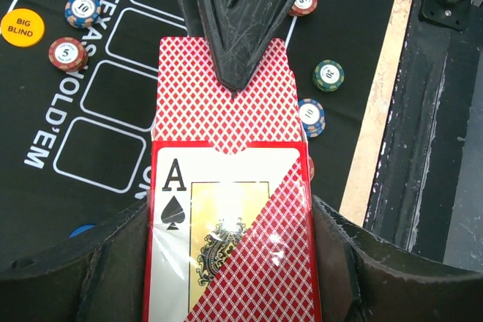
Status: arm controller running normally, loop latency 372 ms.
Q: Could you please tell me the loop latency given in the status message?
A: The loop latency is 372 ms.
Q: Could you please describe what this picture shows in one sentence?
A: A black gripper is at a red and white patterned box with an ace of spades on it, above a black poker mat with chips scattered on it.
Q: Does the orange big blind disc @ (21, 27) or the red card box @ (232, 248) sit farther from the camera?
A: the orange big blind disc
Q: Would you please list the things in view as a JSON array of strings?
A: ["red and white patterned card box", "poker chips", "yellow button", "black poker mat", "black gripper", "wooden edge"]
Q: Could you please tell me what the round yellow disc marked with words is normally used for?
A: It is normally used in poker to mark the player who must post the big blind bet.
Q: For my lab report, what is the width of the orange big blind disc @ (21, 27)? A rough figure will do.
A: 5 cm
